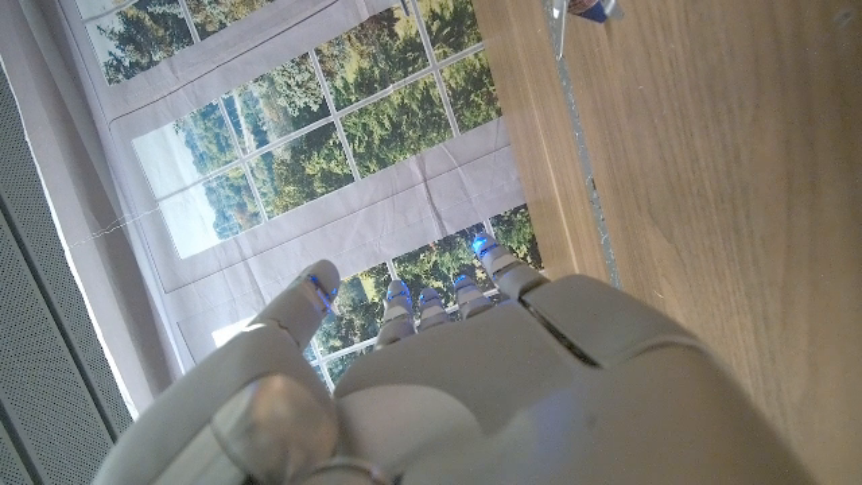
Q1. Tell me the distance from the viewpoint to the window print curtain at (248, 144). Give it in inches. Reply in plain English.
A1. In camera coordinates, the window print curtain at (248, 144) has a depth of 22.8 inches.

